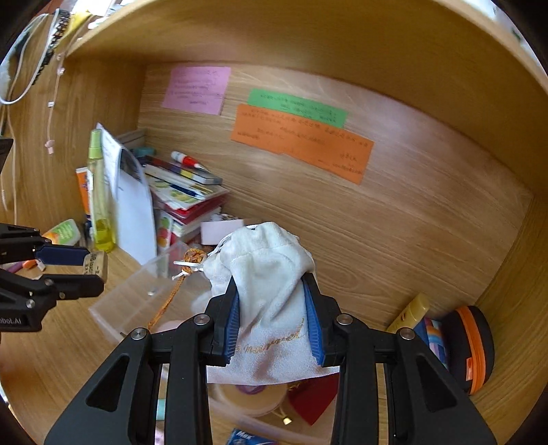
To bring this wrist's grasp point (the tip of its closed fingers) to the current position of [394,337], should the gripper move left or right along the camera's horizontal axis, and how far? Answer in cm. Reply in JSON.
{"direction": "right", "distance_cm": 4.9}

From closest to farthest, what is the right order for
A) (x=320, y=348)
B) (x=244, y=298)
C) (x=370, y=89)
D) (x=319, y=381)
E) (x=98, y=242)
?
(x=320, y=348) < (x=244, y=298) < (x=319, y=381) < (x=370, y=89) < (x=98, y=242)

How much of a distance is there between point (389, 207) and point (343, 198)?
0.227 feet

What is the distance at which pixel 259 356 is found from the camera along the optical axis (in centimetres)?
9.6

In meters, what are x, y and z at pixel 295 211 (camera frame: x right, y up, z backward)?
(0.038, 0.025, -0.320)

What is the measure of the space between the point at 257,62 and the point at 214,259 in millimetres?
279

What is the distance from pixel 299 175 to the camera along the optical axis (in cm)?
29.7

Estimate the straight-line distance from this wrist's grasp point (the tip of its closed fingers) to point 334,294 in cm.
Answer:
25.4

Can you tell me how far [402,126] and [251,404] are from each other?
34.8 cm

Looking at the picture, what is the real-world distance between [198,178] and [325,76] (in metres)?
0.23

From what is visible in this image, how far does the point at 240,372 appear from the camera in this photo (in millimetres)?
99

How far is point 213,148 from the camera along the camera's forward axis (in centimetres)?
33.1

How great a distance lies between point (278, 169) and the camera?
0.31 metres

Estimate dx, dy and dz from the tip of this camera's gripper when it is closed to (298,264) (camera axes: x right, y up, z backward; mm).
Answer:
(13, 18, 25)

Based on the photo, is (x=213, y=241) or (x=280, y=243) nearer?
(x=280, y=243)

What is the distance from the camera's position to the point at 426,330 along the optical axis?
23.8cm

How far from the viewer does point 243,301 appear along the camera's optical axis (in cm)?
9.8

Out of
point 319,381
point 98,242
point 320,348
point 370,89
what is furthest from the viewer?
point 98,242

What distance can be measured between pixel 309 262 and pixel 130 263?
1.094 feet

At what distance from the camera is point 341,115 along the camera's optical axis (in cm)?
24.0

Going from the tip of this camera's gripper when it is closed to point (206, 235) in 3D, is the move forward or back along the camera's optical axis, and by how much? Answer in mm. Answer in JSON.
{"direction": "forward", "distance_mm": 172}

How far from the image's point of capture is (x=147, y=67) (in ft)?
0.99

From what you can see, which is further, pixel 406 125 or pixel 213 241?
pixel 213 241

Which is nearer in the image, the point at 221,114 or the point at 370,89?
the point at 370,89

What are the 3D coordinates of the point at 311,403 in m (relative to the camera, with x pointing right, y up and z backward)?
(0.041, -0.174, -0.153)

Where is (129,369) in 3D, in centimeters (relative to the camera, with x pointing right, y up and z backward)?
(-4.5, -4.6, -4.5)

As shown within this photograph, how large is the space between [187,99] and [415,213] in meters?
0.42
